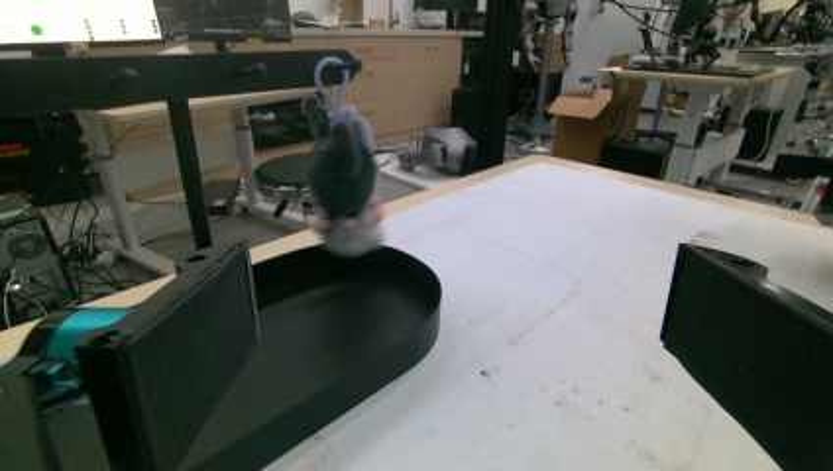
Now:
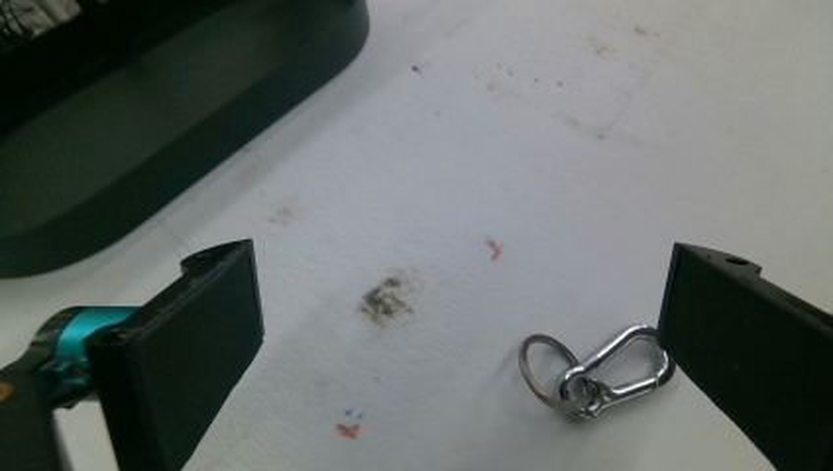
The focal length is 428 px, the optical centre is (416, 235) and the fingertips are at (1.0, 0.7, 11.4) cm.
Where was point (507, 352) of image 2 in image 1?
out of view
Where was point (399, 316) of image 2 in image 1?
out of view
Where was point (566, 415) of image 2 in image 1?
out of view
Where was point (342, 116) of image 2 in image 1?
[414, 415]
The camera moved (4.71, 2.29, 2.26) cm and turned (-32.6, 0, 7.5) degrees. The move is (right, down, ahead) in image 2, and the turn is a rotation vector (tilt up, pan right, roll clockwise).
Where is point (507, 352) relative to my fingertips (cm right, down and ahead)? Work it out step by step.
In image 1: out of view, so can't triangulate
Depth by eye ~ 17.5 cm
Right of the camera = (x - centre x) * depth / focal length = (507 - 416) * 17.5 / 428 = 3.7 cm
Down from the camera = (y - centre y) * depth / focal length = (352 - 235) * 17.5 / 428 = 4.8 cm
Offset = (right, down, depth) - fingertips = (3.7, 4.8, 17.5) - (1.0, 0.7, 11.4) = (2.7, 4.1, 6.1) cm
Between the fingers? no
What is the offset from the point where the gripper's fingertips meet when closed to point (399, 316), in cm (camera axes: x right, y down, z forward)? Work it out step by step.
In image 1: out of view, so can't triangulate
Depth by eye ~ 18.6 cm
Right of the camera = (x - centre x) * depth / focal length = (399 - 416) * 18.6 / 428 = -0.7 cm
Down from the camera = (y - centre y) * depth / focal length = (316 - 235) * 18.6 / 428 = 3.5 cm
Offset = (right, down, depth) - fingertips = (-0.7, 3.5, 18.6) - (1.0, 0.7, 11.4) = (-1.7, 2.8, 7.2) cm
Between the fingers? no
